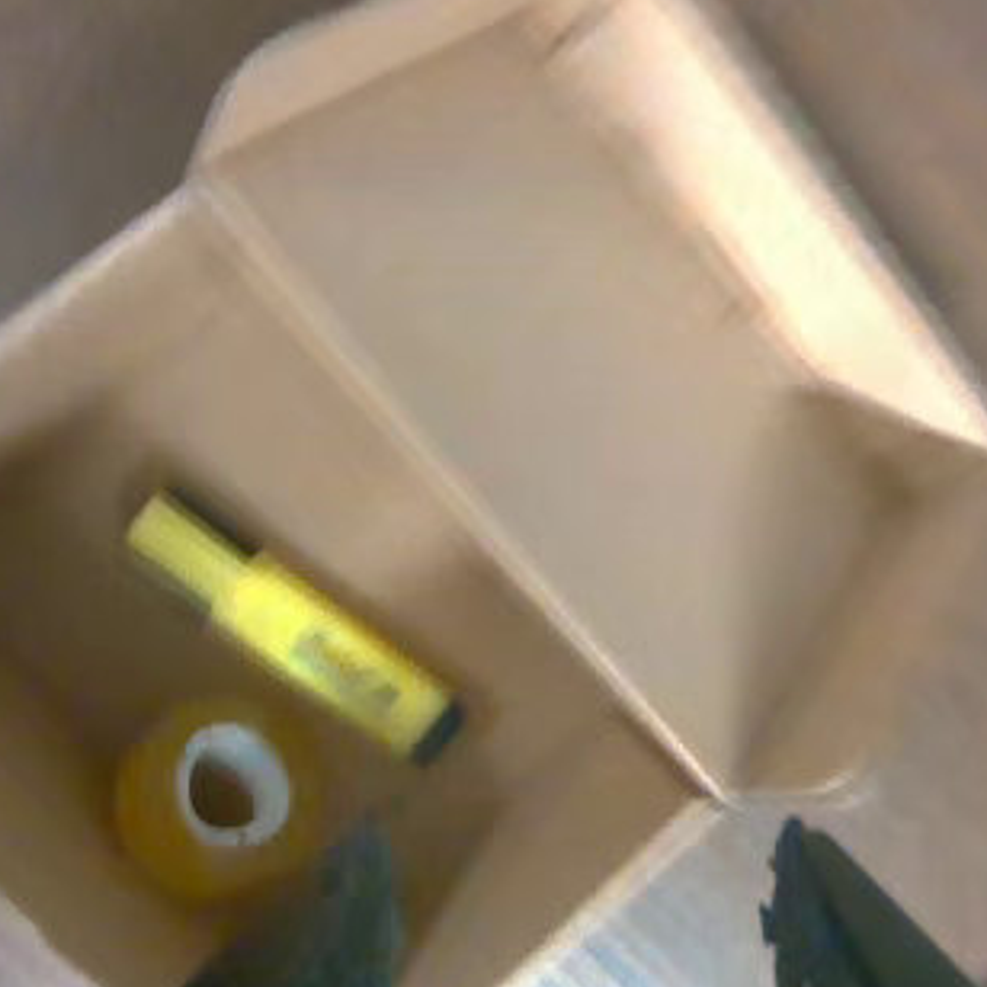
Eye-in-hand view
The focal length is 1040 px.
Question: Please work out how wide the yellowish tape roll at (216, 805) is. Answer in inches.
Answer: Roughly 2.2 in.

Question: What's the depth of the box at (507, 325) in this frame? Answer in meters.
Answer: Roughly 0.268 m.

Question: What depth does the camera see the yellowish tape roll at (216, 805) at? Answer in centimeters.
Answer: Roughly 30.7 cm.

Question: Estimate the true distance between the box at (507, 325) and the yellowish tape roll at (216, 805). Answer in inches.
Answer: Roughly 6.6 in.

